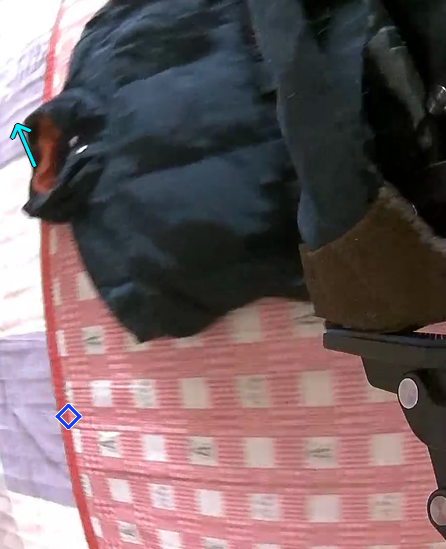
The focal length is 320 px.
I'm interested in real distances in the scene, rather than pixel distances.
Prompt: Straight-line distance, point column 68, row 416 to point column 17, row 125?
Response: Approx. 58.9 centimetres

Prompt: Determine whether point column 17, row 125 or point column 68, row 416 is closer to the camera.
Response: Point column 68, row 416

